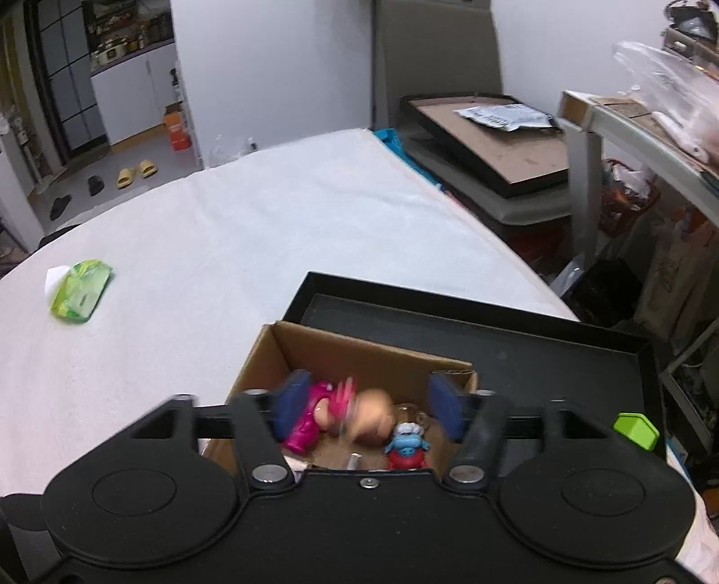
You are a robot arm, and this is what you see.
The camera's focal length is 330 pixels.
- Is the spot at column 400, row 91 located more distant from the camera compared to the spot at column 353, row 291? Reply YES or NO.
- YES
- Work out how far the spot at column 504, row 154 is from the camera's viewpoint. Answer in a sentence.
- The range from the camera to the spot at column 504, row 154 is 59.2 cm.
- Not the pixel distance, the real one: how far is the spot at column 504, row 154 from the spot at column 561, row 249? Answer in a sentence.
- Taking depth into account, the spot at column 504, row 154 and the spot at column 561, row 249 are 26.5 cm apart.
